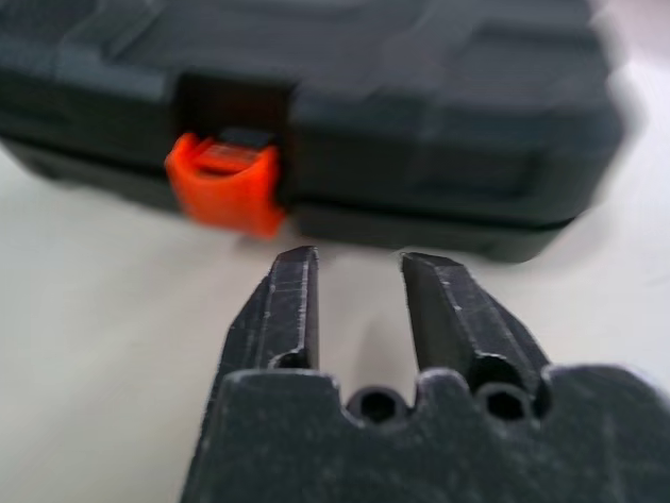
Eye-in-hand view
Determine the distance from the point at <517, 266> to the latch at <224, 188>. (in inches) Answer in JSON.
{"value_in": 4.6}

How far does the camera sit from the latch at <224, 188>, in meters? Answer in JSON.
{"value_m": 0.121}

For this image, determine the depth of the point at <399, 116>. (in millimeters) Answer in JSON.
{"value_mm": 112}

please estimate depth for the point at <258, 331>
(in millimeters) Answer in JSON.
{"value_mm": 68}

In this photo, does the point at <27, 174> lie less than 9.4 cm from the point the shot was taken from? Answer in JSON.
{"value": false}

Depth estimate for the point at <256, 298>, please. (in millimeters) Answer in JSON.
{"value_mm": 76}

